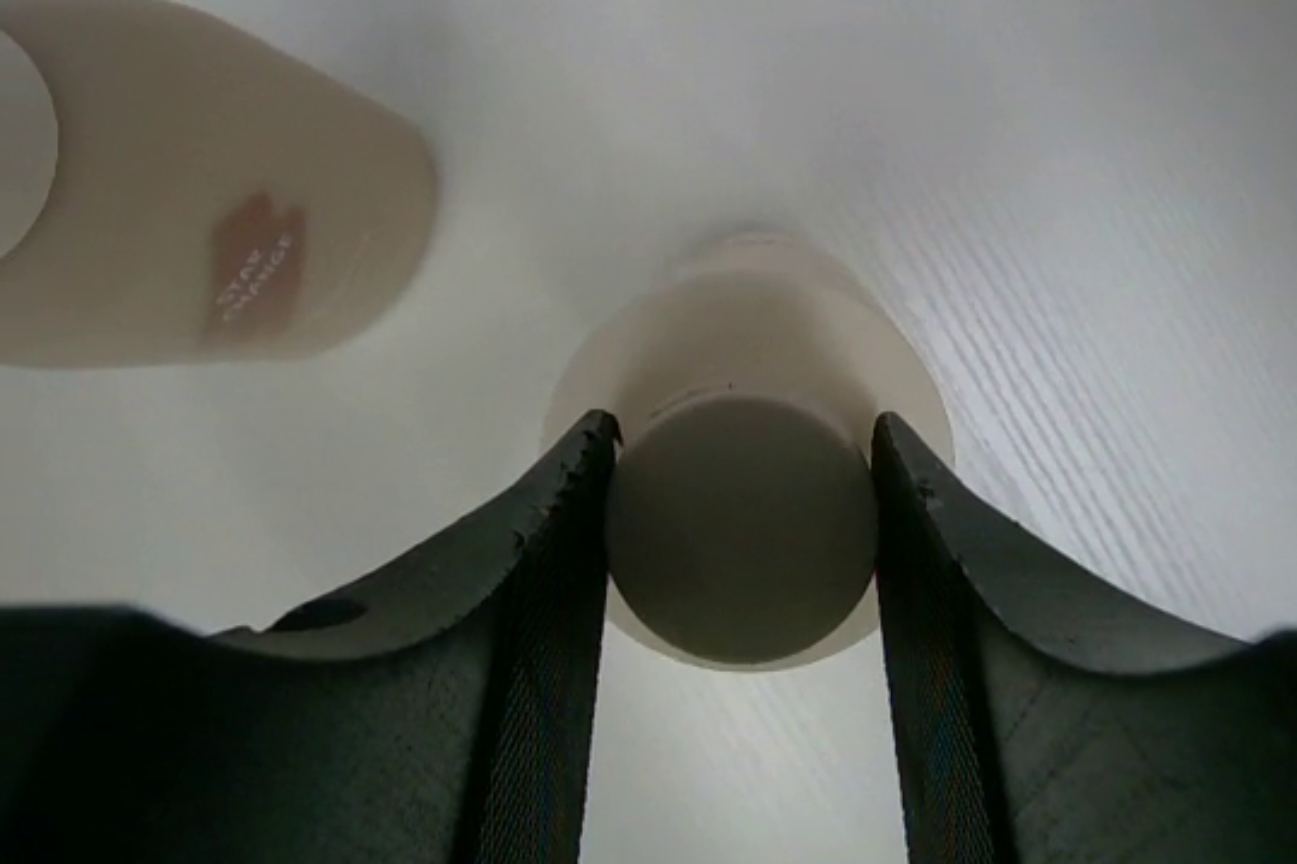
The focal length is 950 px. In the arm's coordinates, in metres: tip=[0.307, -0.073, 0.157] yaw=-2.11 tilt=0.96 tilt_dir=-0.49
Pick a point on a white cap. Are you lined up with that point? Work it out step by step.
White cap: at (30, 126)
Spot straight below the gripper: (746, 429)
Gap right in the image ≈ -0.116 m
Gap up in the image ≈ 0.047 m
Image right, in the arm's axes = (cos(yaw), sin(yaw)) = (cos(-2.11), sin(-2.11)) = (-0.513, -0.858)
Image up, in the arm's axes = (-sin(yaw), cos(yaw)) = (0.858, -0.513)
Move = gap right × image right + gap up × image up = -0.116 × (-0.513, -0.858) + 0.047 × (0.858, -0.513) = (0.100, 0.075) m
Goal = tip + move = (0.307, -0.073) + (0.100, 0.075) = (0.407, 0.002) m
Distance to move = √(0.100² + 0.075²) = 0.125 m
Lined up (within 0.02 m)? 0.125 ≥ 0.02, so no
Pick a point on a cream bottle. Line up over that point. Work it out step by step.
Cream bottle: at (210, 203)
Spot straight below the gripper: (746, 429)
Gap right in the image ≈ -0.109 m
Gap up in the image ≈ 0.041 m
Image right, in the arm's axes = (cos(yaw), sin(yaw)) = (cos(-2.11), sin(-2.11)) = (-0.513, -0.858)
Image up, in the arm's axes = (-sin(yaw), cos(yaw)) = (0.858, -0.513)
Move = gap right × image right + gap up × image up = -0.109 × (-0.513, -0.858) + 0.041 × (0.858, -0.513) = (0.091, 0.072) m
Goal = tip + move = (0.307, -0.073) + (0.091, 0.072) = (0.398, -0.001) m
Distance to move = √(0.091² + 0.072²) = 0.116 m
Lined up before moving (within 0.02 m)? 0.116 ≥ 0.02, so no
